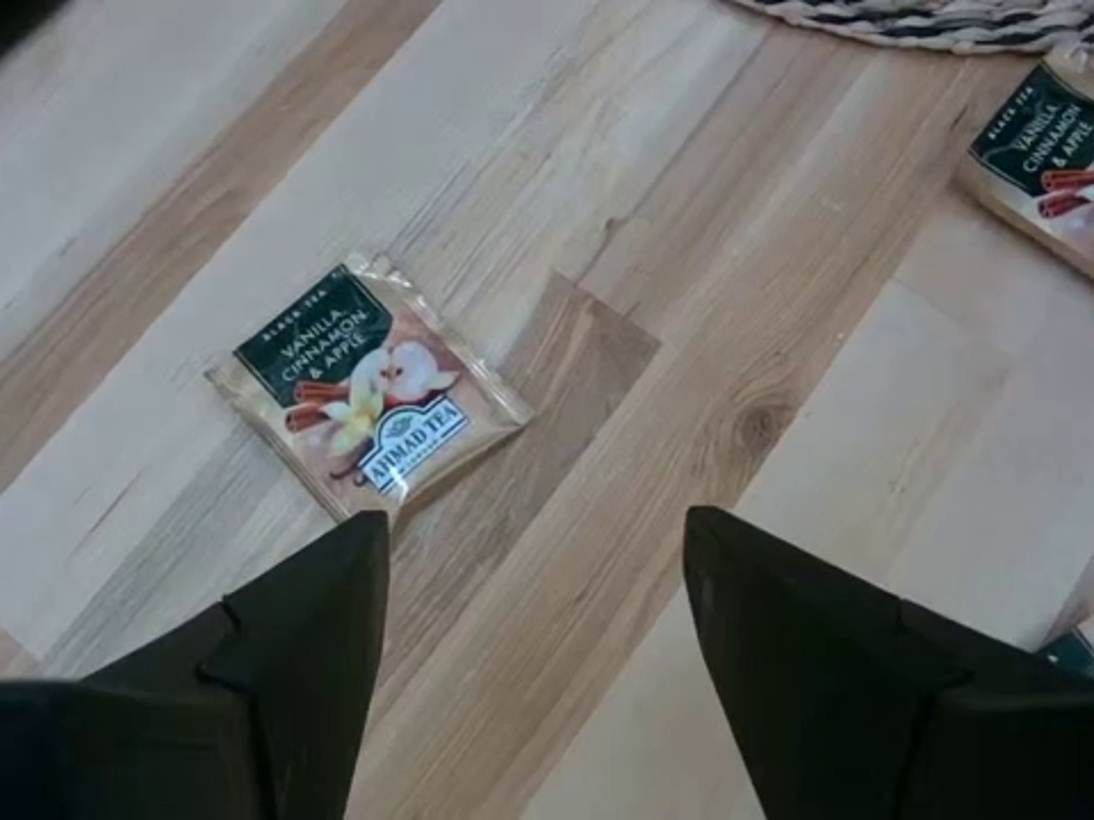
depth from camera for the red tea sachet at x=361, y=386 about 21.9 centimetres
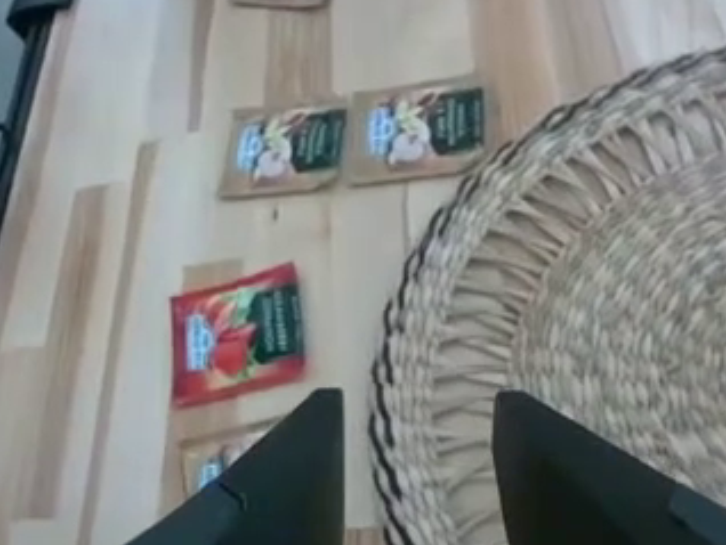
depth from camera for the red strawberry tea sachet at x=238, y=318 about 39.5 centimetres
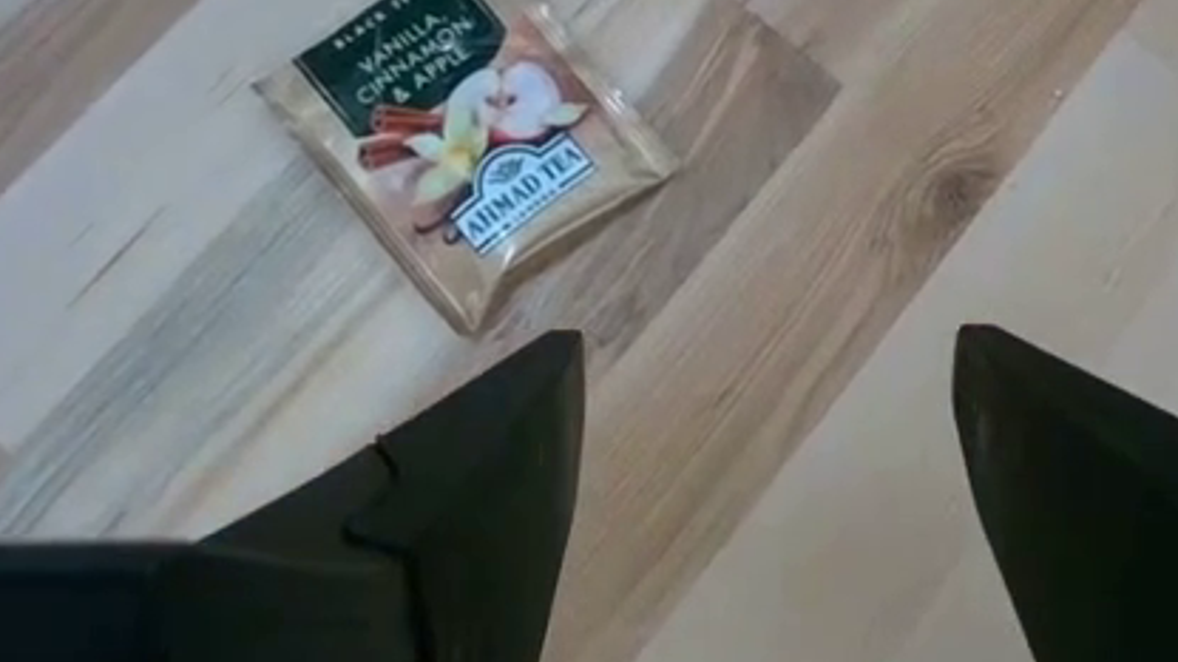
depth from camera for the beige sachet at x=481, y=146 about 21.1 centimetres
